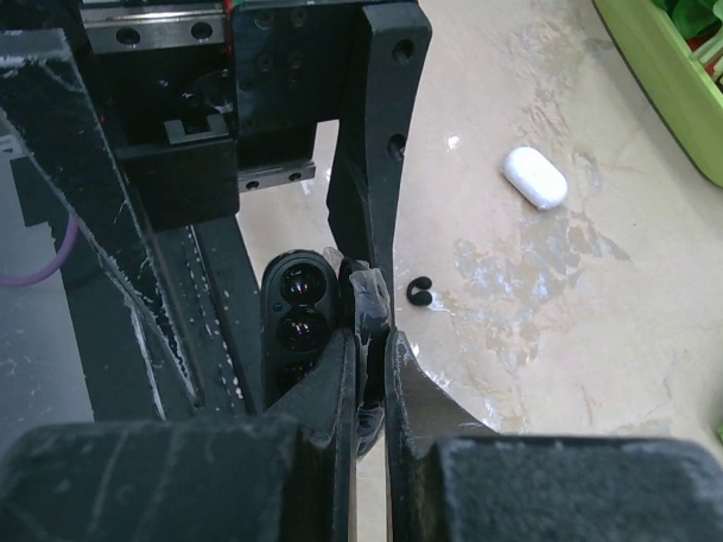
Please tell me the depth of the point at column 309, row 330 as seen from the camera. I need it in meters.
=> Approx. 0.151 meters.
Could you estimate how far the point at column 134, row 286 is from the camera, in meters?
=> Approx. 0.146 meters.
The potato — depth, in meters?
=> Not in the image.
